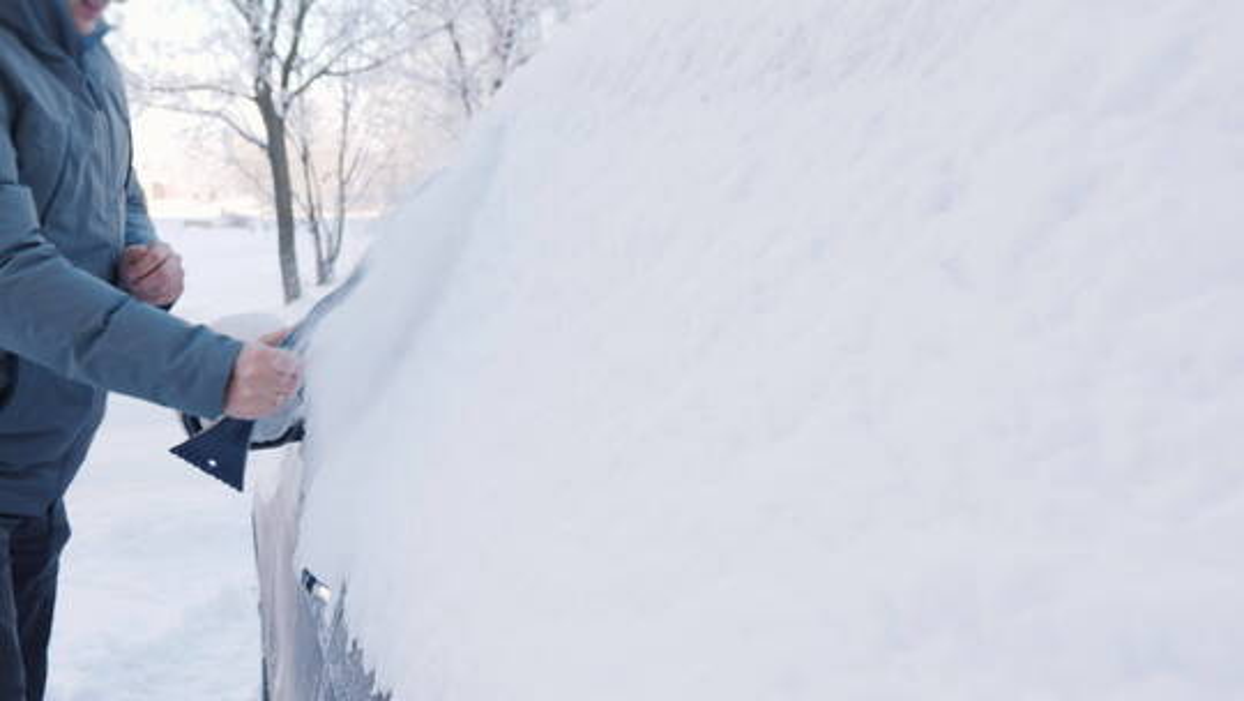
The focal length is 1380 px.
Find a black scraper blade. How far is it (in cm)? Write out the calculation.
Pixel: (220, 450)
Opposite edges: (176, 455), (249, 446)
Apparent size = sqrt((249 - 176)**2 + (455 - 446)**2) = 74 px
True size ~ 10.5 cm
Depth = focal length * true size / apparent size = 1380 * 10.5 / 74 = 195.8 cm
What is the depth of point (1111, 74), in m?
1.360
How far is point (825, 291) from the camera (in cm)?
141.2
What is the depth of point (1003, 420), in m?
1.267
